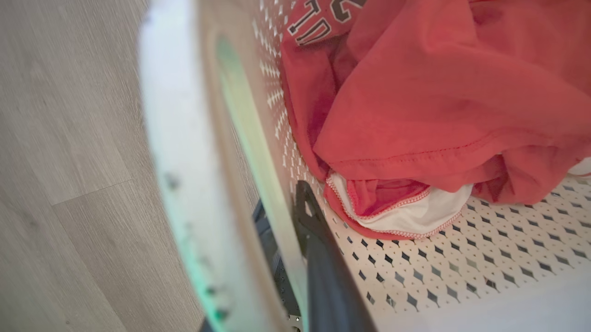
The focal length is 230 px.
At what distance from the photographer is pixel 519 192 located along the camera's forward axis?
149 mm

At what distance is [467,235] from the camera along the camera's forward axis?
0.163m

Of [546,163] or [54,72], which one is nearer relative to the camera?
[546,163]

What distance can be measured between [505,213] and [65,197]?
0.698 m

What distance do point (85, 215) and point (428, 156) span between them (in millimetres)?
587

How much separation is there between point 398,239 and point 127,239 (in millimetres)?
463

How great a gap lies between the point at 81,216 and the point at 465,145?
0.617 m

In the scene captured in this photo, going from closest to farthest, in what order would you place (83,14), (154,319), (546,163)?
(546,163)
(83,14)
(154,319)

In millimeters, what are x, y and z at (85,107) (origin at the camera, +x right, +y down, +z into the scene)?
(-398, -97, 416)

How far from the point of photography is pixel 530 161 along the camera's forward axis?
0.440ft

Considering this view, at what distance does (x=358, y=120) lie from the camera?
0.130 meters

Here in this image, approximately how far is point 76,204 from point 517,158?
0.667 metres

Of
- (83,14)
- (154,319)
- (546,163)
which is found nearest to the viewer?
(546,163)

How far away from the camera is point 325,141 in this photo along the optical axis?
5.54 inches

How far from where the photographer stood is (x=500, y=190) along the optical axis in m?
0.163

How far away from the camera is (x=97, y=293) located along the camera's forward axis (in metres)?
0.439

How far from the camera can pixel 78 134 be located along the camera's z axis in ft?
1.394

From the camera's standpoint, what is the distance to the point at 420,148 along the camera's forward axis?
0.445ft

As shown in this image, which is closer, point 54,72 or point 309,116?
point 309,116

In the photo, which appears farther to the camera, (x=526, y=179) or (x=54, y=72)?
(x=54, y=72)

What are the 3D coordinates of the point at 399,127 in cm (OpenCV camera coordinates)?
(6.2, -1.8, 13.1)

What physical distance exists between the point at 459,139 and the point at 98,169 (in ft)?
1.867

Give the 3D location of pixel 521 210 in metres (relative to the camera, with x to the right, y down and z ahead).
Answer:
(0.175, 0.041, 0.165)
